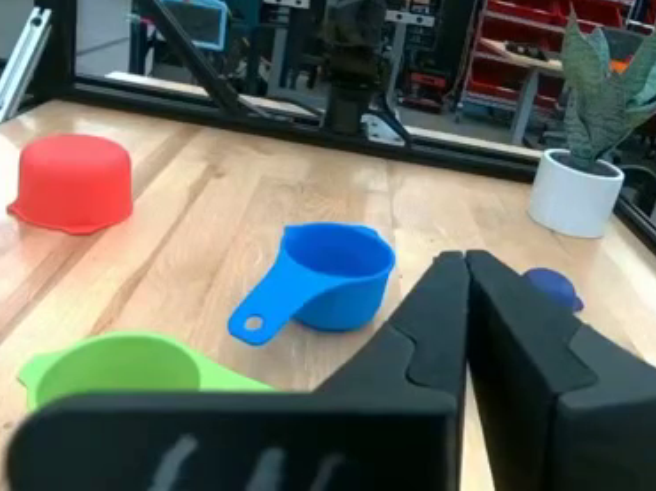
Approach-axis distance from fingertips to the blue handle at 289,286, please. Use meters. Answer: 0.204 meters.
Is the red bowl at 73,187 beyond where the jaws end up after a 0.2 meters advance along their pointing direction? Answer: Yes.
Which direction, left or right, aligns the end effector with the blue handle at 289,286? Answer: Left.
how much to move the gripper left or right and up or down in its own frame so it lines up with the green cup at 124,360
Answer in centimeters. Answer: Left: 14.8 centimeters, then down: 12.8 centimeters.
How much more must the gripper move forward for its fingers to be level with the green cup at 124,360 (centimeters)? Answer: 13.4 centimeters.
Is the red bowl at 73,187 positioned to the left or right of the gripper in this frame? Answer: Left.
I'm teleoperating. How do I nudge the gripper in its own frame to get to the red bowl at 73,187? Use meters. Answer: Left: 0.256 meters, then down: 0.101 meters, then forward: 0.295 meters.
